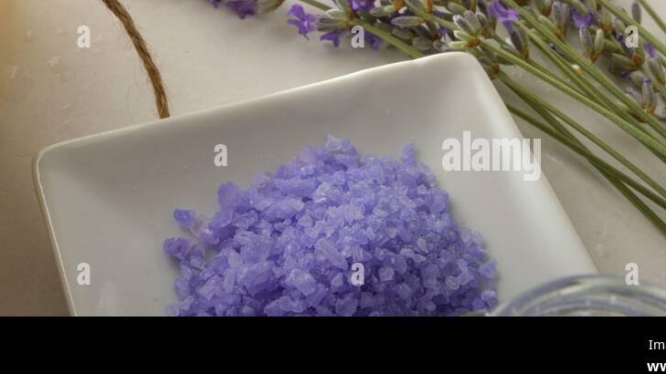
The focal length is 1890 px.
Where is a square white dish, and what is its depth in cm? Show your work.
Pixel: (264, 134)
Edges: (40, 201), (544, 177)
Apparent size = sqrt((544 - 40)**2 + (201 - 177)**2) = 505 px
Real size ~ 10.1 cm
Distance from the camera = focal length * real size / apparent size = 1890 * 10.1 / 505 = 37.8 cm
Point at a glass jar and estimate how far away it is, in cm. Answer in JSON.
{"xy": [597, 299], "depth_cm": 30.7}
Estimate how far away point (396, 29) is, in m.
0.41
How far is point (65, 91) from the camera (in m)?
0.41
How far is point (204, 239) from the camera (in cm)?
37.2
